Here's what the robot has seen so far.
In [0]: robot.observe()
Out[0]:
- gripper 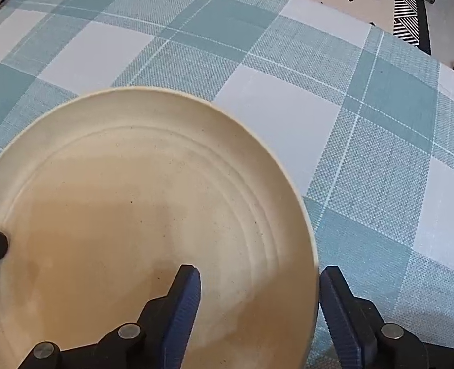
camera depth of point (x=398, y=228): 17.0 centimetres
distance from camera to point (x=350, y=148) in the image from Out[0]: 19.0 centimetres
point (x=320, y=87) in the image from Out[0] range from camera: 21.0 centimetres
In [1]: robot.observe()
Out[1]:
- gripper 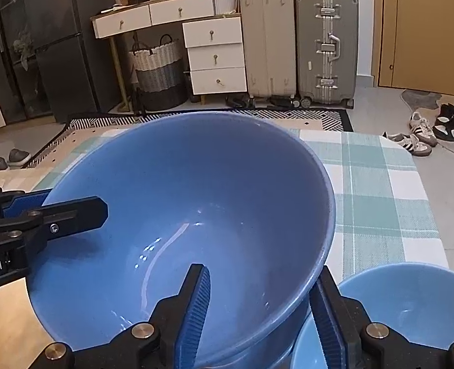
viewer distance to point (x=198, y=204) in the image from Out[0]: 15.5 centimetres
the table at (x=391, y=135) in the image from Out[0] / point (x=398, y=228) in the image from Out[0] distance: 7.1 centimetres
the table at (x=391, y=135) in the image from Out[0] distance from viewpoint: 19.6 centimetres
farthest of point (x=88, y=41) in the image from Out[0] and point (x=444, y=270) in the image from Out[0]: Point (x=88, y=41) in the image from Out[0]
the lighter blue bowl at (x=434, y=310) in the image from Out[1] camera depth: 21.0 centimetres
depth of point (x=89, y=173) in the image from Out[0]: 15.8 centimetres
